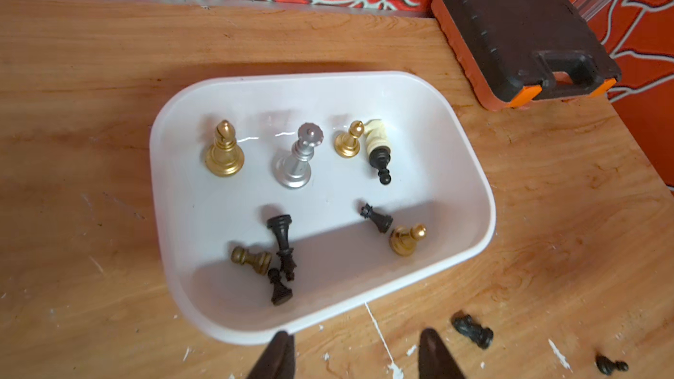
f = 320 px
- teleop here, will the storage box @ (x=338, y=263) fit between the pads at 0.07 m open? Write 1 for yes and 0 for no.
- 0
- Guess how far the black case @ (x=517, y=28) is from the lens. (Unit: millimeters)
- 439 mm from the camera.
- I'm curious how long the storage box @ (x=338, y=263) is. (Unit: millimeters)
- Somewhere around 249 mm.
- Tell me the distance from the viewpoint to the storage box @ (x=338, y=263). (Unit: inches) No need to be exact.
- 10 in from the camera.
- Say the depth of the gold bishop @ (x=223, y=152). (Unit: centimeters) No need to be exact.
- It's about 24 cm away.
